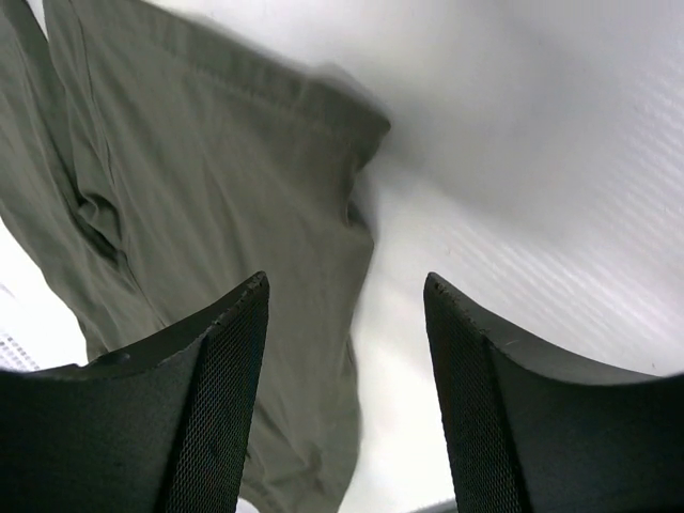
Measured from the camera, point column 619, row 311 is 178 mm away.
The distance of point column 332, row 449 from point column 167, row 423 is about 302 mm.
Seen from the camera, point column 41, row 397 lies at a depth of 42 mm.
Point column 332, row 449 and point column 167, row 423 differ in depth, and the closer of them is point column 167, row 423.
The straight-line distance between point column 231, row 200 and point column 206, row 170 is 27 mm.
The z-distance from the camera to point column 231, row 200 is 281 mm.
